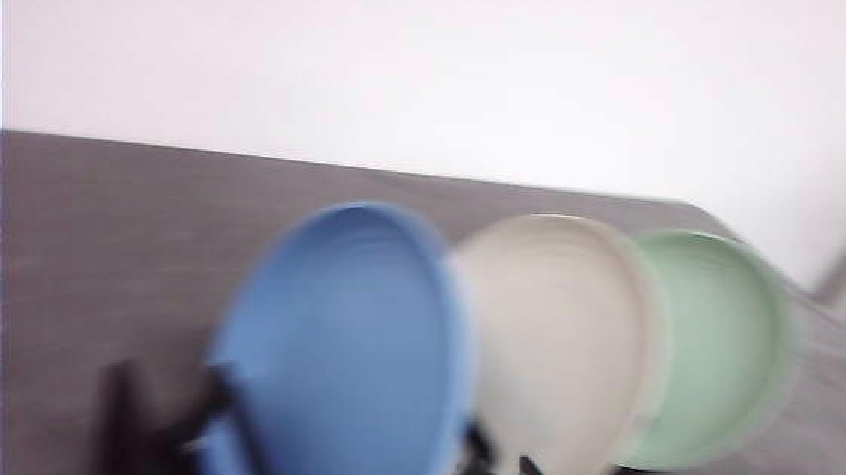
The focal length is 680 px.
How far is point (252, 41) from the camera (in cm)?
66.3
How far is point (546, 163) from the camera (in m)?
0.97
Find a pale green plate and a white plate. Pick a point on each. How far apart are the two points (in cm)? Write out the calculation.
Pale green plate: at (729, 305), depth ≈ 56.0 cm
White plate: at (564, 300), depth ≈ 47.0 cm
Difference across the image ≈ 14.2 cm
Depth difference = 56.0 - 47.0 = 9.0 cm
Distance = √(difference across the image² + depth difference²) = √(14.2² + 9.0²) = 16.8 cm
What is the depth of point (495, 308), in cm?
49.4
